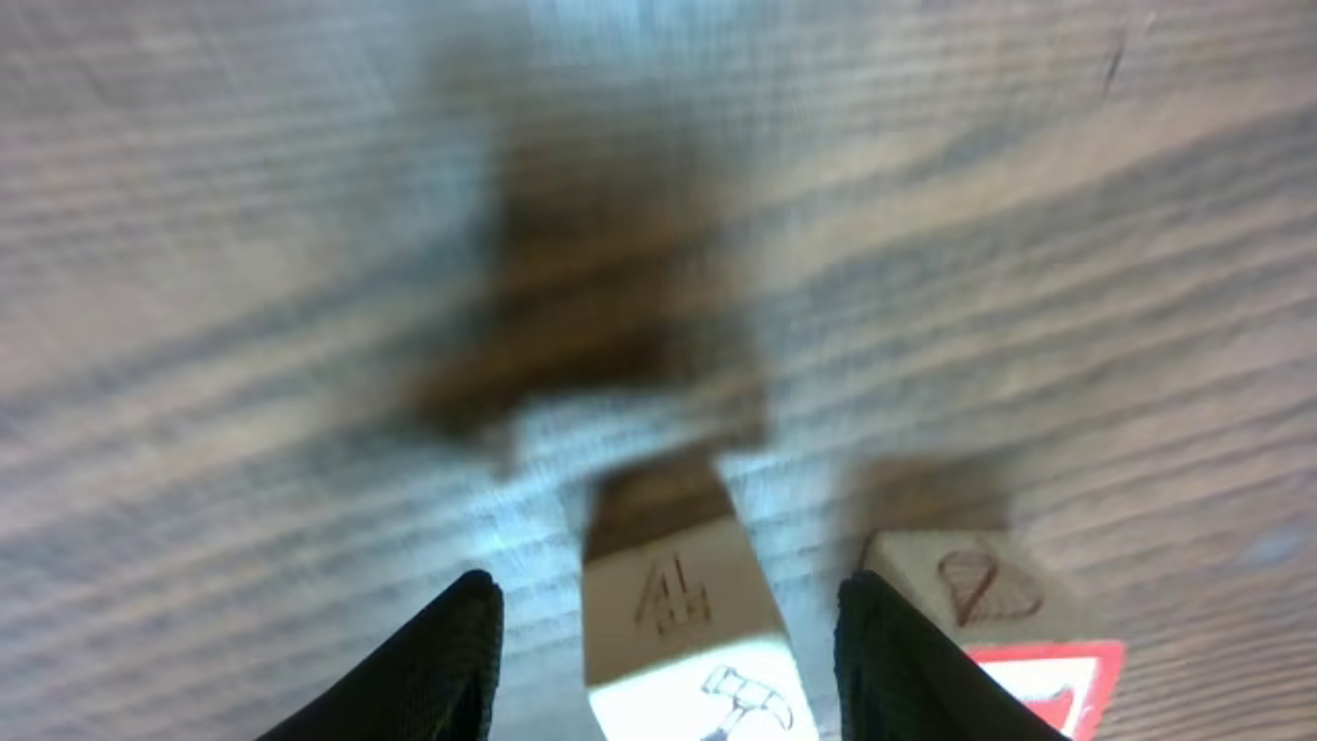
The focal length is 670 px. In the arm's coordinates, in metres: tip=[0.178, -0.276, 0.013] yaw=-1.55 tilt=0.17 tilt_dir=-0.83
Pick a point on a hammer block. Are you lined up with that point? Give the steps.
Hammer block: pixel (692, 678)
Spot straight below the gripper: (637, 514)
Error right in the image ≈ 0.006 m
Error up in the image ≈ -0.008 m
Image right, in the arm's axes = (cos(yaw), sin(yaw)) = (cos(-1.55), sin(-1.55)) = (0.021, -1.000)
Image up, in the arm's axes = (-sin(yaw), cos(yaw)) = (1.000, 0.021)
Move = error right × image right + error up × image up = 0.006 × (0.021, -1.000) + (-0.008) × (1.000, 0.021) = (-0.008, -0.006) m
Goal = tip + move = (0.178, -0.276) + (-0.008, -0.006) = (0.170, -0.282) m
Distance to move = √((-0.008)² + (-0.006)²) = 0.010 m
Lined up (within 0.02 m)? 0.010 < 0.02, so yes
